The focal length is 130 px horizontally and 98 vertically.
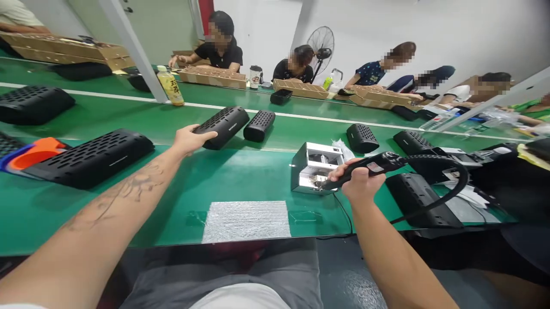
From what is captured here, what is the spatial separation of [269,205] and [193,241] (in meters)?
0.22

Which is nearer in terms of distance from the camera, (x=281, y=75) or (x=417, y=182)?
(x=417, y=182)

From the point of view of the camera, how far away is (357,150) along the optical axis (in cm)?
67.4

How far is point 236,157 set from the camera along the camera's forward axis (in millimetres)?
536

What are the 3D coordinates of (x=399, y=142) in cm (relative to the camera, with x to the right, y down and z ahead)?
(80.8, -12.2, 83.0)

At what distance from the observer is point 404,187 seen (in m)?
0.50

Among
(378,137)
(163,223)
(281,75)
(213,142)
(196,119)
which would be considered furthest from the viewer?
(281,75)

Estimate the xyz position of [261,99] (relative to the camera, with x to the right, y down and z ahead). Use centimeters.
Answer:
(-7.5, -66.5, 116.8)

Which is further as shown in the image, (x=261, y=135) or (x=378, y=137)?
(x=378, y=137)

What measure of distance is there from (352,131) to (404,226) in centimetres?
59.4

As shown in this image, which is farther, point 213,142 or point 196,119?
point 196,119

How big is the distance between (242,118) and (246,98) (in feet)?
2.68

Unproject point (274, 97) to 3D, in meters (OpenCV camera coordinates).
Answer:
(0.030, -0.556, 0.947)

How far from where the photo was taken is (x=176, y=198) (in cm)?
39.0

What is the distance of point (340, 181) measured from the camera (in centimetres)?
30.5

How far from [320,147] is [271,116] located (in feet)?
1.11

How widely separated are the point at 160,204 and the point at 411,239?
1.94 metres

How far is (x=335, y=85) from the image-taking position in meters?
1.14

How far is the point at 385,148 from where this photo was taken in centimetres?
83.0

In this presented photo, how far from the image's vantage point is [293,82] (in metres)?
1.23

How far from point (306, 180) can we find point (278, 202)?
0.13 m

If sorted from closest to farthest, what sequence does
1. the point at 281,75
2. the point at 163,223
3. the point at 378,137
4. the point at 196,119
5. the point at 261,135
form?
1. the point at 163,223
2. the point at 261,135
3. the point at 196,119
4. the point at 378,137
5. the point at 281,75

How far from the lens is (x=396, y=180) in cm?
52.3
